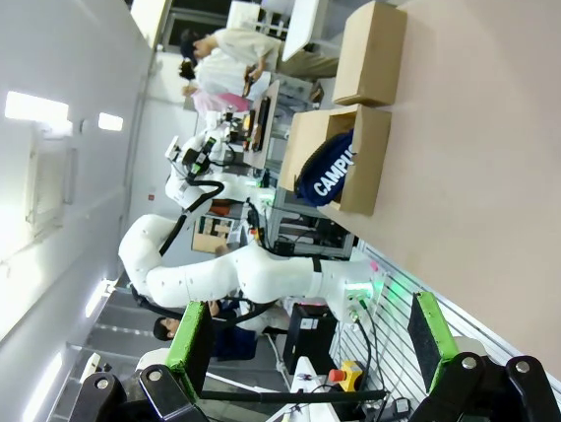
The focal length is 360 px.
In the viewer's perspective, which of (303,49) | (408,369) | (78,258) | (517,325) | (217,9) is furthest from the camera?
(217,9)

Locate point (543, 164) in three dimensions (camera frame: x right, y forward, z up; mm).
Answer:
(330, 366, 60)

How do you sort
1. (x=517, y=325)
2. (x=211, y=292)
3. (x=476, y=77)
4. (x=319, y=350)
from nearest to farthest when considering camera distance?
(x=517, y=325)
(x=476, y=77)
(x=211, y=292)
(x=319, y=350)

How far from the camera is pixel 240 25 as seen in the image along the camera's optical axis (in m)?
4.808

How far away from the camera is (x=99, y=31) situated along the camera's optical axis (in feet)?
10.258

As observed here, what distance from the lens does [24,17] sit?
1.663m

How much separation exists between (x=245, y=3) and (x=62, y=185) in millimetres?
3673

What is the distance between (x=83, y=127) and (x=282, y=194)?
7.964 ft

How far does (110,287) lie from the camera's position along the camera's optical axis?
15.955 feet

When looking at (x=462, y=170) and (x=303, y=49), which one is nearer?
(x=462, y=170)

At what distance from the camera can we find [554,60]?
0.342 m

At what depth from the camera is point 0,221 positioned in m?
1.921

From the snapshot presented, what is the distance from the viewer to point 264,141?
2.321 metres

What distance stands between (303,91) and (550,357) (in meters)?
4.058

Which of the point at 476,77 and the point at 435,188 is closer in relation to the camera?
the point at 476,77

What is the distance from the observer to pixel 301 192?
0.859 meters

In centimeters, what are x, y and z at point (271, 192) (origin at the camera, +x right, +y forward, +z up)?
(-6.4, 245.9, 12.4)

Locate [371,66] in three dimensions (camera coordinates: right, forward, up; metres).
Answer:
(0.202, 0.745, 0.322)

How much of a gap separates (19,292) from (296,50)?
2607 mm

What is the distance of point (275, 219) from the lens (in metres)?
2.425

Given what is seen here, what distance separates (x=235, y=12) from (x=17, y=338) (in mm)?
4908

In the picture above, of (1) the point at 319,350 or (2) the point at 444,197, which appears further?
(1) the point at 319,350

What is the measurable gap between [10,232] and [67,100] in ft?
4.457
